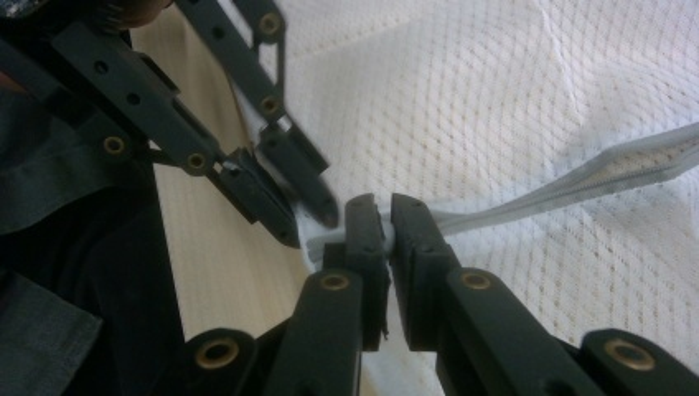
What is the depth value of the surface at x=432, y=175 in millimetres? Reply in plain English.
Answer:
Roughly 164 mm from the viewpoint.
Would you say the surface at x=289, y=197 or the surface at x=147, y=83 is farther from the camera? Reply in plain English.
Answer:
The surface at x=289, y=197 is farther.
Answer this for the image: the surface at x=286, y=292 closer to the camera than the surface at x=269, y=124?
Answer:
no
